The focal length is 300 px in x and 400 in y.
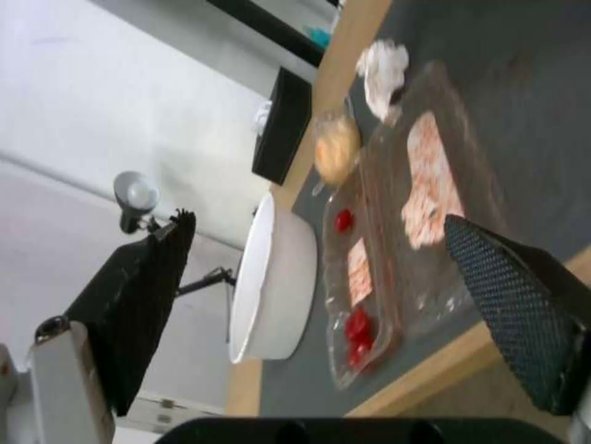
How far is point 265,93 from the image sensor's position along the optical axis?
2.970ft

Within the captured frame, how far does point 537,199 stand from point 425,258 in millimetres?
99

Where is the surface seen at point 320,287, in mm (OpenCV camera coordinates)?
(38, 78, 466)

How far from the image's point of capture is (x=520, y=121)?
0.227m

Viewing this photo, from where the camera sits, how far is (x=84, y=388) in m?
0.060

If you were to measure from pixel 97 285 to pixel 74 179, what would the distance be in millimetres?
1220

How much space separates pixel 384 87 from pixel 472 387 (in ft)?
0.904

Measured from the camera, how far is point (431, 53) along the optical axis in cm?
34.4

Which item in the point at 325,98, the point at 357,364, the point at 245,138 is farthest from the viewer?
the point at 245,138

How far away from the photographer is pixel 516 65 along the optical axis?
24.0 centimetres

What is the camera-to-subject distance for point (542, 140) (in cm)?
20.9

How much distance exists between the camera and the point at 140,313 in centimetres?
8.4

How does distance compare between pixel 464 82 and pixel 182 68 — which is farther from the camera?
pixel 182 68

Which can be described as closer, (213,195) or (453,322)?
(453,322)

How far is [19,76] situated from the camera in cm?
83.7

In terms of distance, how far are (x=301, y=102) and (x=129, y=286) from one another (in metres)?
0.764

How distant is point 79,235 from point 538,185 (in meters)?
1.295

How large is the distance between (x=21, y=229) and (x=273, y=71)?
949 millimetres

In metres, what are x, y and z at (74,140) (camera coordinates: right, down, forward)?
(-0.715, -0.192, 0.955)

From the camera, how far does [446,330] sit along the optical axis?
247mm

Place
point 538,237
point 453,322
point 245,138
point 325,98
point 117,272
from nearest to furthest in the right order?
point 117,272 → point 538,237 → point 453,322 → point 325,98 → point 245,138

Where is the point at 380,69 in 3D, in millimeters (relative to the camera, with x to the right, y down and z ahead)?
(112, -150, 397)

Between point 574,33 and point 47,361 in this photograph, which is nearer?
point 47,361
